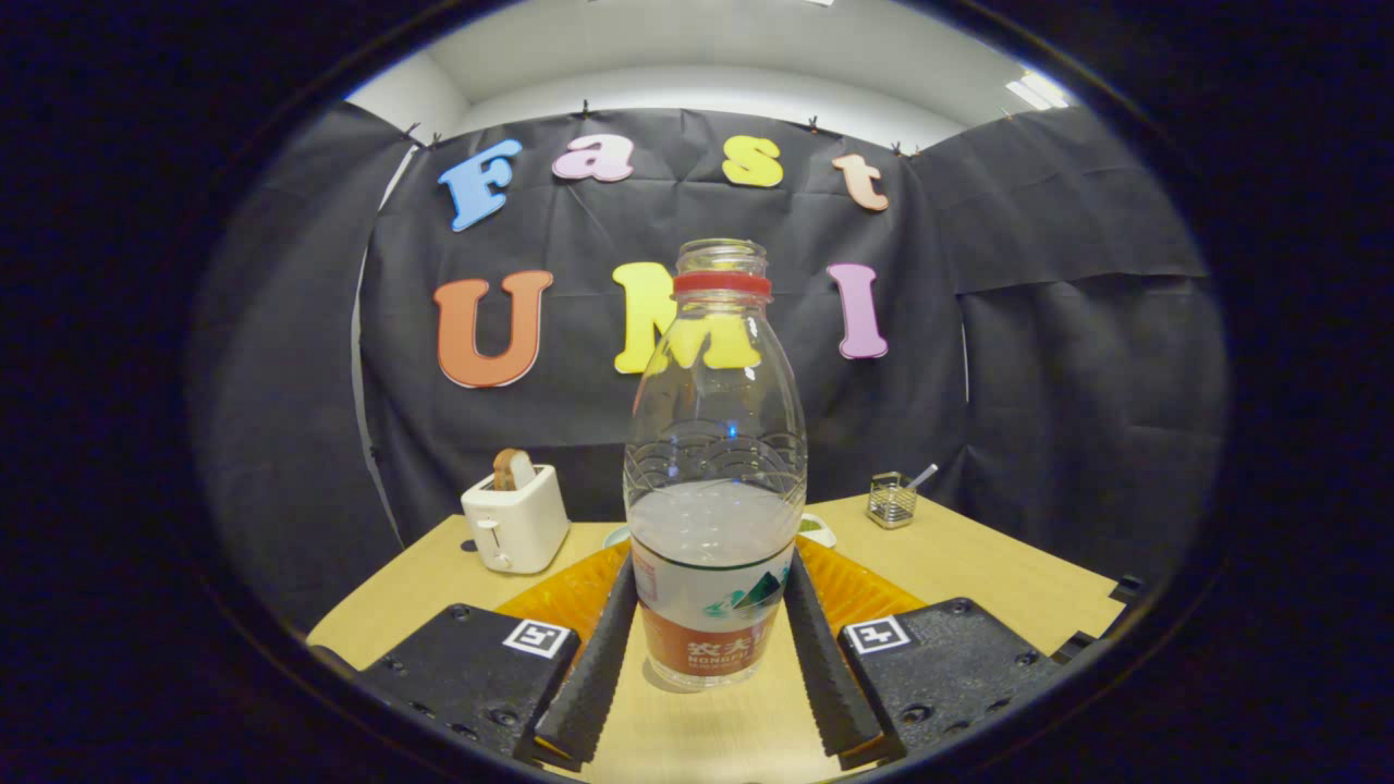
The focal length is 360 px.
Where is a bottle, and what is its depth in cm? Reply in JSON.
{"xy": [719, 442], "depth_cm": 9.4}
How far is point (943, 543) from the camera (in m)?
0.482
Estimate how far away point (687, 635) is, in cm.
10.1
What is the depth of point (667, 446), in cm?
9.7
